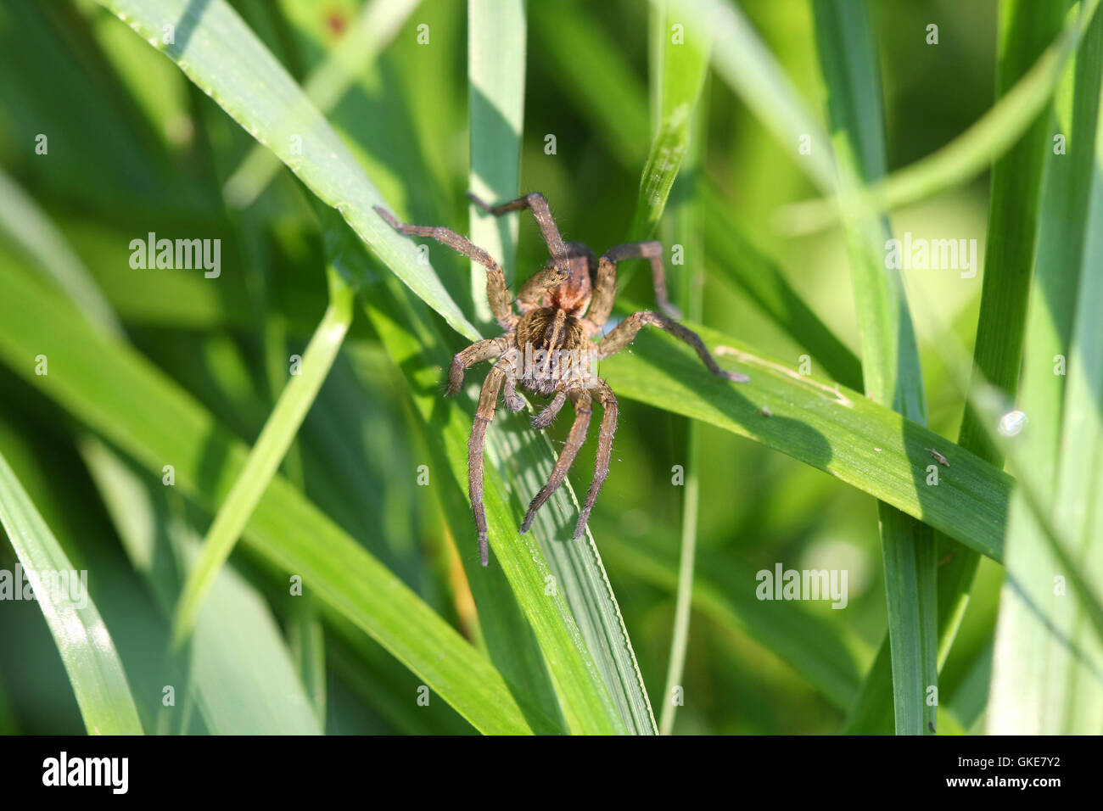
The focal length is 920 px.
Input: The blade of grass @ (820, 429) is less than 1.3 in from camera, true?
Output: no
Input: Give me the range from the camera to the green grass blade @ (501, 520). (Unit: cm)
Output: 7.1 cm
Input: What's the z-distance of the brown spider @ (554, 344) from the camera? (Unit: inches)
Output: 3.5 in
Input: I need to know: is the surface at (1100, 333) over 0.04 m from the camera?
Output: yes
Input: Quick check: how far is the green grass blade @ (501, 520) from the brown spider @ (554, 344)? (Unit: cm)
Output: 2.3 cm
